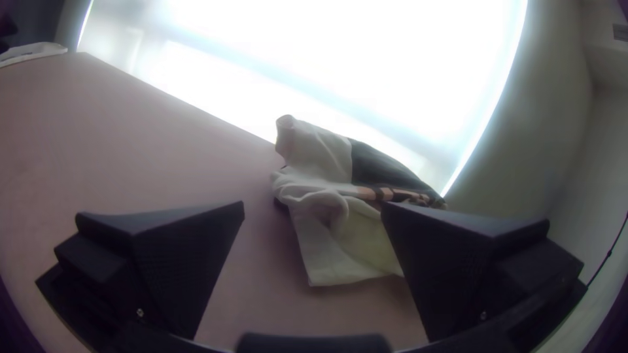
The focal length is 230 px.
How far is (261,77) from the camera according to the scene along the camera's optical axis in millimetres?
644

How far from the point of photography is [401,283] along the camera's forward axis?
283mm

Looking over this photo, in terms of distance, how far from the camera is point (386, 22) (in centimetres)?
57.8

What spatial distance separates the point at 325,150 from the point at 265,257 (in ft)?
0.610

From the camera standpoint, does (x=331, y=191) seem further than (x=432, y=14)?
No

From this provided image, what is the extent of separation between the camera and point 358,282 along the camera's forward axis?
257 mm

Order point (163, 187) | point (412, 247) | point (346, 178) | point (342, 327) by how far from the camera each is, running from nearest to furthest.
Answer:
point (412, 247) → point (342, 327) → point (163, 187) → point (346, 178)

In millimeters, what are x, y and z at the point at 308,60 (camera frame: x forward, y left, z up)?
(626, 18, 264)

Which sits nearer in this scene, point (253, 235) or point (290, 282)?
point (290, 282)

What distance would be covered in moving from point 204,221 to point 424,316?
9.1 cm

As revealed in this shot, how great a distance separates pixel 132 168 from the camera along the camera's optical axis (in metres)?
0.236

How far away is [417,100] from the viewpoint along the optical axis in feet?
2.103

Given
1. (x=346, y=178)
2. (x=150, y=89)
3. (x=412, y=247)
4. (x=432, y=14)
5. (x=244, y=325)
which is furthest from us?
(x=432, y=14)

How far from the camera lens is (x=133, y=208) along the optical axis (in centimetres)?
18.7

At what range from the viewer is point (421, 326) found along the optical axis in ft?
0.679

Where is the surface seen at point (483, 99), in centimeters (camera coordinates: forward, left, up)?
(61.5, -59.9, 18.1)

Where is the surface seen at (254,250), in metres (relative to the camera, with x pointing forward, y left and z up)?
(0.240, 0.071, -0.118)

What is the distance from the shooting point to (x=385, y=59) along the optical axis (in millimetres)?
613

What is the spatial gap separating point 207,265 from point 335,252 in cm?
20.9

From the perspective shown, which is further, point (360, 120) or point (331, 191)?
point (360, 120)

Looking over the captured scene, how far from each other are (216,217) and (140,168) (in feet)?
0.877

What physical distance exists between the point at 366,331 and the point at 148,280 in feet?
0.808

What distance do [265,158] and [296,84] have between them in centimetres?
28.6
